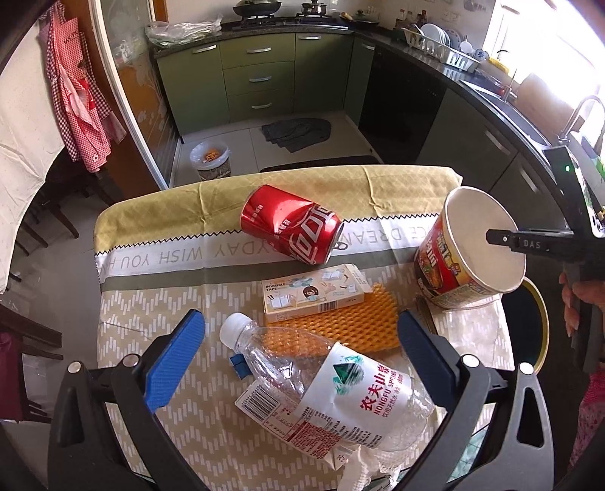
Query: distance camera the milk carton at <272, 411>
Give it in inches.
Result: 6.2in.
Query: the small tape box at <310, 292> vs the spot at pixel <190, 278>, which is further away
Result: The spot at pixel <190, 278>.
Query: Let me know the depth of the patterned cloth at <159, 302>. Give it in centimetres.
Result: 25.0cm.
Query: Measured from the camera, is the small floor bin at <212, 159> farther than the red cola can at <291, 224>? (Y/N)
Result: Y.
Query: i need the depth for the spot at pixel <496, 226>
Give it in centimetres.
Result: 21.8cm.
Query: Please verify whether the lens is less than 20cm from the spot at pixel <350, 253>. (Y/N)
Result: N.
